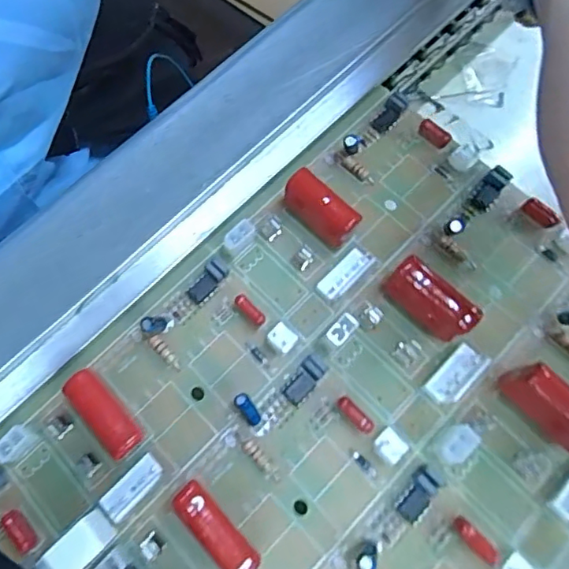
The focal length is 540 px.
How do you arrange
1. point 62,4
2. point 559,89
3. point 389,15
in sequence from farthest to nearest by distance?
1. point 389,15
2. point 62,4
3. point 559,89

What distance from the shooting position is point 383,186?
0.204 m

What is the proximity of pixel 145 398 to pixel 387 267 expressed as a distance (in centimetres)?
9.2

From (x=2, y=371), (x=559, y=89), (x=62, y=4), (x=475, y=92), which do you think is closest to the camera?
(x=559, y=89)

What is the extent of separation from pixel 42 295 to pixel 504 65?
0.318 meters

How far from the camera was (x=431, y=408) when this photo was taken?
18.4 centimetres

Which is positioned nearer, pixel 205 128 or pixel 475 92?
pixel 205 128

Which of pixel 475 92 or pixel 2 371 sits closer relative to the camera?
pixel 2 371

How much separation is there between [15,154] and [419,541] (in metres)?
0.203

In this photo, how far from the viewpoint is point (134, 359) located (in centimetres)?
17.5

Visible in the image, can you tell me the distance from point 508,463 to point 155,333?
113mm

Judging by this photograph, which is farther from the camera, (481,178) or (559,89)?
(481,178)

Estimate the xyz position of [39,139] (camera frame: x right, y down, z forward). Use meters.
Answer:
(-0.109, -0.065, 0.220)

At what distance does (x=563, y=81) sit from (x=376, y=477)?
0.117 metres

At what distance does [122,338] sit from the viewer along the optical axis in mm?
176

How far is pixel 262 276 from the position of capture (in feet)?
0.618

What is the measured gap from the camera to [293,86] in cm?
19.8

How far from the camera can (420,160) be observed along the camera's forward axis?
0.680 ft

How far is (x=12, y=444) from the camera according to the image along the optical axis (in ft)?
0.501

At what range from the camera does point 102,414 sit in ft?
0.499

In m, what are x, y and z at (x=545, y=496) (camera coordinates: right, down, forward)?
(0.073, 0.060, 0.182)

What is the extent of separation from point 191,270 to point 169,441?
0.056m

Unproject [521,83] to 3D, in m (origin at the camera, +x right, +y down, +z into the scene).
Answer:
(0.139, -0.124, 0.350)
